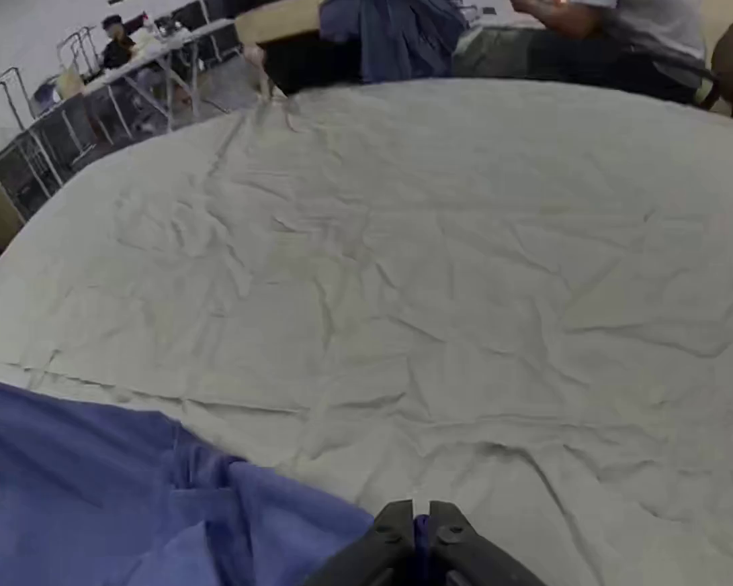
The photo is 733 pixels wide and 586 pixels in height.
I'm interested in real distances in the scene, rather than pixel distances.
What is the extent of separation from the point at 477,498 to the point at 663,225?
0.34 m

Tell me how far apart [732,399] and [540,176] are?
30.9cm

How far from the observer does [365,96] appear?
69.9cm

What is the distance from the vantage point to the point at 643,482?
164mm

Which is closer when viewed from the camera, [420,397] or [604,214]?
[420,397]

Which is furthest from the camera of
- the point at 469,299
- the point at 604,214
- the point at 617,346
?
the point at 604,214

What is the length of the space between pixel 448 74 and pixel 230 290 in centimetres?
81.1

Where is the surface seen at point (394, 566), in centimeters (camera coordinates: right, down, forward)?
(0.4, 5.5, 6.4)

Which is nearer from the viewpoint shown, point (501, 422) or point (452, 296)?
point (501, 422)

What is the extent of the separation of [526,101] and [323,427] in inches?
24.71

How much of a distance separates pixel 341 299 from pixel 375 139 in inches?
12.39

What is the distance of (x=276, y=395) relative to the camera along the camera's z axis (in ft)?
0.88

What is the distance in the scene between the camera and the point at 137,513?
0.688ft

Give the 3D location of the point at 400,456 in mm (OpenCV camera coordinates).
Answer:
(19, 99, 216)

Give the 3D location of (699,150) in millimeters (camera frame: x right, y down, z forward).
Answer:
(506, -251, 420)

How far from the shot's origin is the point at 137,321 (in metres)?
0.36

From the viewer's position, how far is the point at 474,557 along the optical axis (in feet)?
0.20

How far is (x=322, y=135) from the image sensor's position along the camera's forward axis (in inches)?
22.98

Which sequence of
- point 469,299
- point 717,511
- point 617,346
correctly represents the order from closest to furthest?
1. point 717,511
2. point 617,346
3. point 469,299

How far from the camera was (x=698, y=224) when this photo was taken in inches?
11.98

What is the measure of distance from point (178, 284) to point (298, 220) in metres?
0.15

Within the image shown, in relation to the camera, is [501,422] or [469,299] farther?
[469,299]

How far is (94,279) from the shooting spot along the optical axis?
45.2 cm
